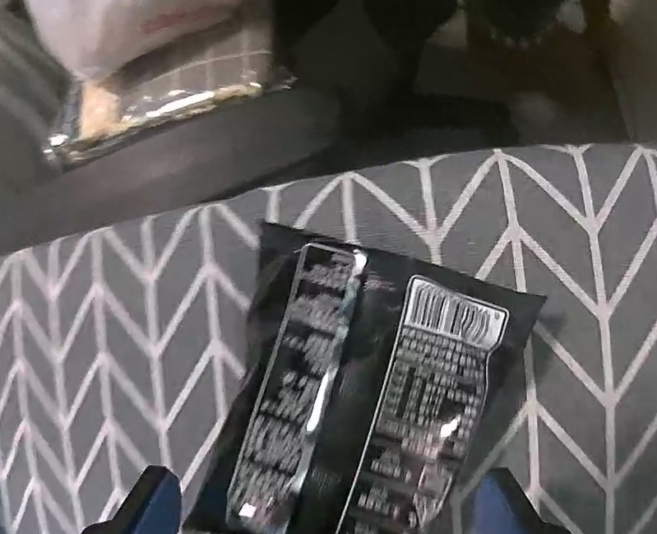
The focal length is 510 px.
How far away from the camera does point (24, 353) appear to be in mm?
208

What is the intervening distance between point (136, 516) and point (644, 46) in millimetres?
848

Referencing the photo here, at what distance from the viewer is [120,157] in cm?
28.7

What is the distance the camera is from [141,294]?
194mm

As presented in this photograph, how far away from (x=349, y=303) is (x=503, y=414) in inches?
2.52

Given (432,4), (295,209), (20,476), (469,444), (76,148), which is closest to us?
(469,444)

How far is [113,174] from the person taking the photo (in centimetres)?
28.3

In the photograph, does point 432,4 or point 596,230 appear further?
point 432,4

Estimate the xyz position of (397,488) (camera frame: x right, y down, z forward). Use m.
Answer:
(0.020, 0.063, 0.134)

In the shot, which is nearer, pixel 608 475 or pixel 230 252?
pixel 608 475

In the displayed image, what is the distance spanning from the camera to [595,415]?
146mm

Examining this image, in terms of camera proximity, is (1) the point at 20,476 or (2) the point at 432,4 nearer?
(1) the point at 20,476

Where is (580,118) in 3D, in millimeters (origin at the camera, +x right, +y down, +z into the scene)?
(417, -265, 756)

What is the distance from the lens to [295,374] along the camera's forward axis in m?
0.14

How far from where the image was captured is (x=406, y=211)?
171 mm

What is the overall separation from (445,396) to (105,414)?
0.460 ft

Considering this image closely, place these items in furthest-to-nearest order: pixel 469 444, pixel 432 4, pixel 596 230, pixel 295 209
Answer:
pixel 432 4, pixel 295 209, pixel 596 230, pixel 469 444

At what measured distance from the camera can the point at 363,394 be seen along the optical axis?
0.14 metres

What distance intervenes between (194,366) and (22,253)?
115 millimetres

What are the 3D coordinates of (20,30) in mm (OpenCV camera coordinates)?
(-695, -580, 924)

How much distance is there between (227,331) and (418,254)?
0.242 ft

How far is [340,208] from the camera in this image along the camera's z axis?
17.6 cm
